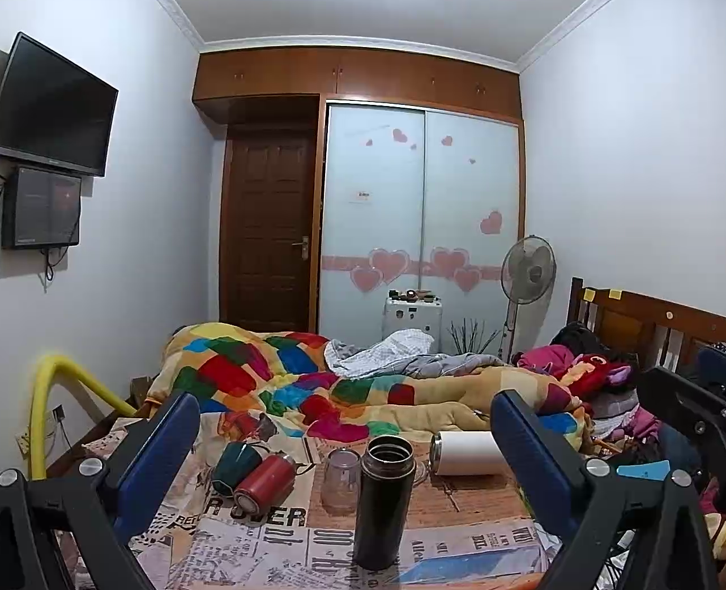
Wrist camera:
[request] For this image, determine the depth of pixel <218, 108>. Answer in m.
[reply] I'd estimate 2.386 meters.
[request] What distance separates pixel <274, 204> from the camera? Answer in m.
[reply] 2.942 meters.
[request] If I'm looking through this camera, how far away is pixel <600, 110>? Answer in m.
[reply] Looks like 1.383 meters.
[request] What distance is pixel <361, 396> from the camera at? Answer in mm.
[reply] That's 1062 millimeters.
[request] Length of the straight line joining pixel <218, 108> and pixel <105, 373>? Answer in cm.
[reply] Around 218.2 centimeters.
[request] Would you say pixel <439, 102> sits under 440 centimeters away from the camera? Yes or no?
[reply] yes
